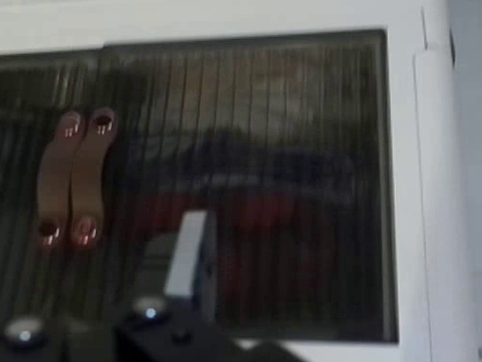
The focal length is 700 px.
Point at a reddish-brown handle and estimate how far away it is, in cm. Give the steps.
Position in the image: (103, 123)
Opposite edges: (80, 248), (100, 109)
Apparent size = sqrt((100 - 80)^2 + (248 - 109)^2) = 140 px
Actual size: about 9.4 cm
Distance from the camera = focal length * actual size / apparent size = 700 * 9.4 / 140 = 47.0 cm
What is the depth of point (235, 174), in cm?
42.3
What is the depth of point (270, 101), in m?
0.445
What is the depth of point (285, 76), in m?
0.450
